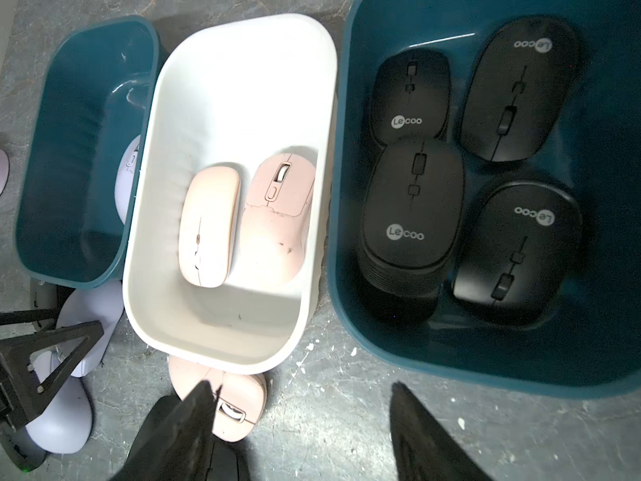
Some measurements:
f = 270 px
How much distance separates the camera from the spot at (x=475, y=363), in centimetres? 15.5 cm
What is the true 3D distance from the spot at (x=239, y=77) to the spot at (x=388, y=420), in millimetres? 297 mm
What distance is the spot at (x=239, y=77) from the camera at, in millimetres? 241 mm
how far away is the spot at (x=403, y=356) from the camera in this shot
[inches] 6.0 in
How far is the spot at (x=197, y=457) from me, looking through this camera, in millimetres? 76 mm
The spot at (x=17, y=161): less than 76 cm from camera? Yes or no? yes
